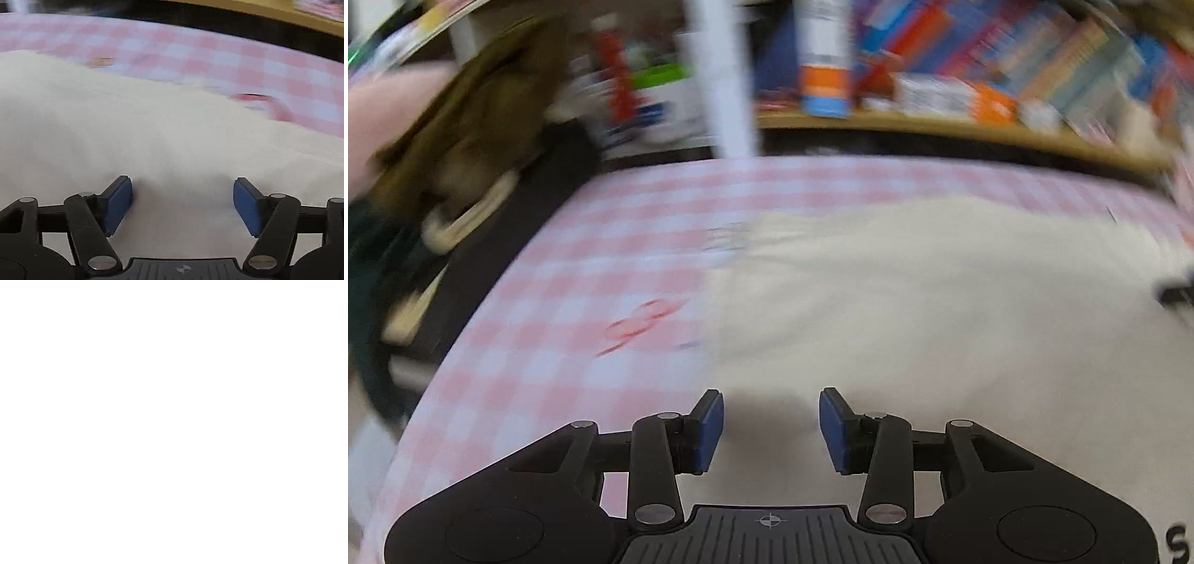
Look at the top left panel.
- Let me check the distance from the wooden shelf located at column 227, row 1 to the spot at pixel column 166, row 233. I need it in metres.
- Roughly 0.277 m
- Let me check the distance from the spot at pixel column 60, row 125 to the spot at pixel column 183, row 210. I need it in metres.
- Roughly 0.119 m
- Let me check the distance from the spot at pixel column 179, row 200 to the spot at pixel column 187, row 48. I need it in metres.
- Roughly 0.184 m
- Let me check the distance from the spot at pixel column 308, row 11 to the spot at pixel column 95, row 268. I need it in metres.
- Roughly 0.347 m
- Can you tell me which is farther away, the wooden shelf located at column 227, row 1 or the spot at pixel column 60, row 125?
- The wooden shelf located at column 227, row 1
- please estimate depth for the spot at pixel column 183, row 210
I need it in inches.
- Roughly 6.3 in
